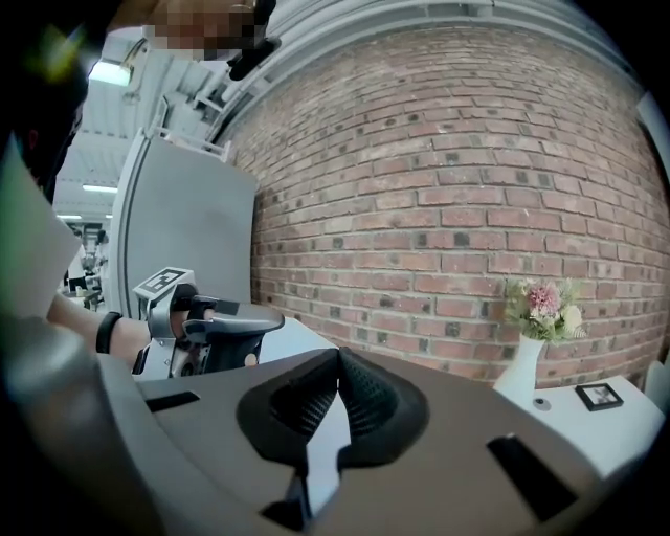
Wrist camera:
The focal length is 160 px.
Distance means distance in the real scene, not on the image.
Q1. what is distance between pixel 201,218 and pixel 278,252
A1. 14.2 in

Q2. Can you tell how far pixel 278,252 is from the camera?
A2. 27.6 in

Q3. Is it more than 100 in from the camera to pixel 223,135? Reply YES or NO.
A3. NO

